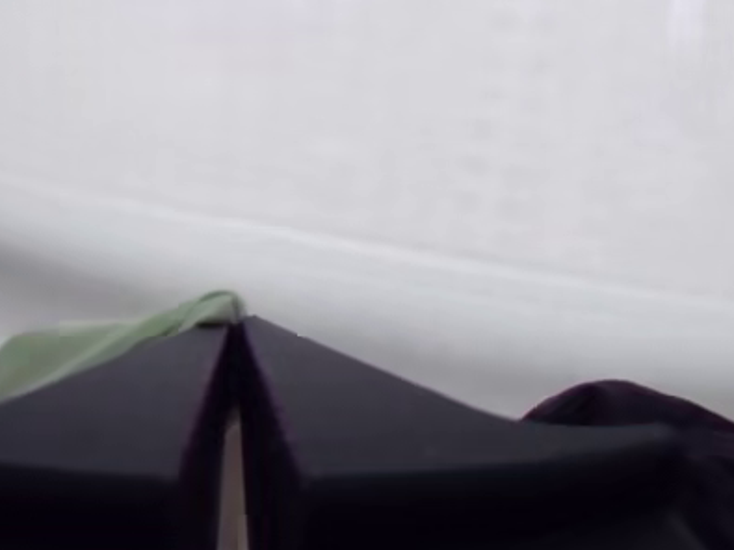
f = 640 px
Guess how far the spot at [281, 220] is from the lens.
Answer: 55.5 cm.
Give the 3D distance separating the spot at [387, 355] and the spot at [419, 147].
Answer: 19.9 cm.
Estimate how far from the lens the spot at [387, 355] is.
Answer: 60.1 cm.
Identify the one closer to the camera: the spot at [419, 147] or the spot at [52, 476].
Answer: The spot at [52, 476].
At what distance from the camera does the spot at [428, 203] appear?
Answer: 53.6 cm.
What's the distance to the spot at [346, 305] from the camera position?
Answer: 58.3 cm.
